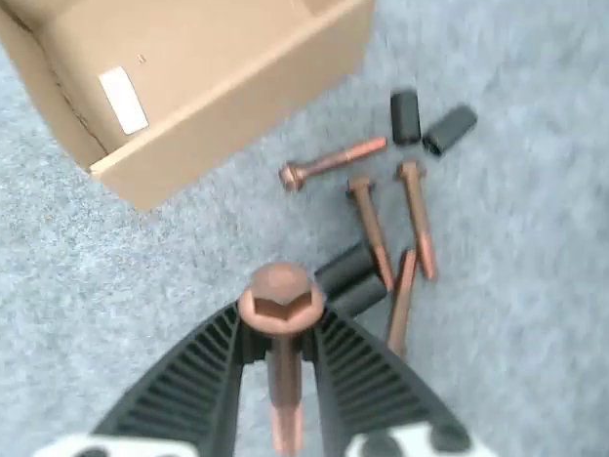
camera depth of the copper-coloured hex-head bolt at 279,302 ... 4.1 inches
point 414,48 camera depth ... 12.5 inches
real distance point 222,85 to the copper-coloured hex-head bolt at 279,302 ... 6.7 inches
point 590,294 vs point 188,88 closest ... Point 590,294
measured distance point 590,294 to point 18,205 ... 14.8 inches
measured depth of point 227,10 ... 13.1 inches
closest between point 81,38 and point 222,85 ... Point 222,85
